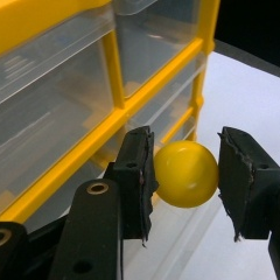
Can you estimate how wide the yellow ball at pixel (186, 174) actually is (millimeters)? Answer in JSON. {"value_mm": 23}
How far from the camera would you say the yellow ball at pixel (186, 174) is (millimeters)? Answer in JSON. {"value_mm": 88}
